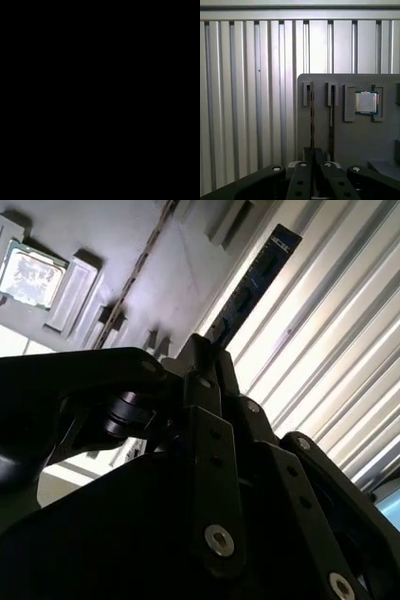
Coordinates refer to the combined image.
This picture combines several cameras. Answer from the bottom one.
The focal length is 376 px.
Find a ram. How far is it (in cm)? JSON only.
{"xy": [254, 280], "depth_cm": 14.0}
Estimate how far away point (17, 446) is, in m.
0.068
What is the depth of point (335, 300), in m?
0.257
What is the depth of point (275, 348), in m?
0.275
